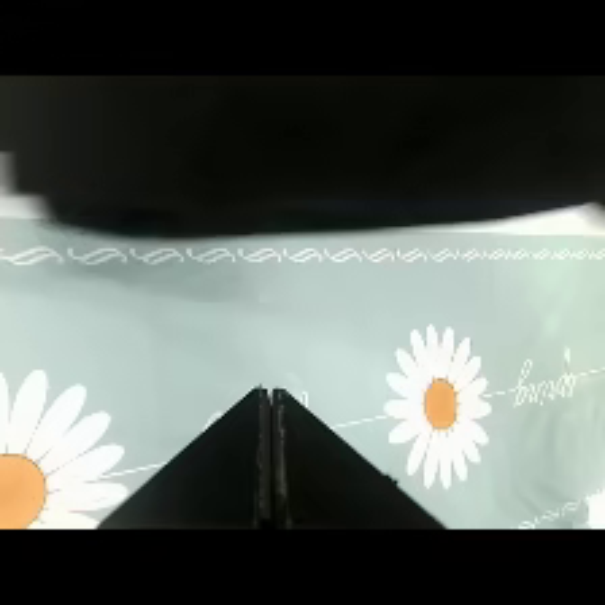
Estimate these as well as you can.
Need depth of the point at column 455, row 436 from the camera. 0.493 m or so.
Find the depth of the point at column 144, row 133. That's 0.359 m.
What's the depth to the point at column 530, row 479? That's 0.542 m.
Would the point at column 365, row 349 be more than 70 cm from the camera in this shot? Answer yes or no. No
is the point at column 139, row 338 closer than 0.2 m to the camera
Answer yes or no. No
